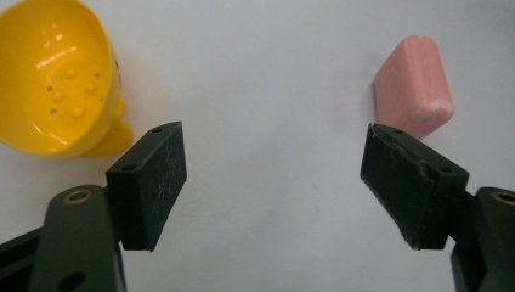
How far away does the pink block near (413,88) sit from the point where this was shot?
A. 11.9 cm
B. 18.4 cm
B
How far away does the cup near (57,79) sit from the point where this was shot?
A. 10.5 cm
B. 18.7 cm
B
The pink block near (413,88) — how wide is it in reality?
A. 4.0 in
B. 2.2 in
B
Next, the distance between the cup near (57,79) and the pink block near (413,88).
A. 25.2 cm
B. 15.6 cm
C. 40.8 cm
A
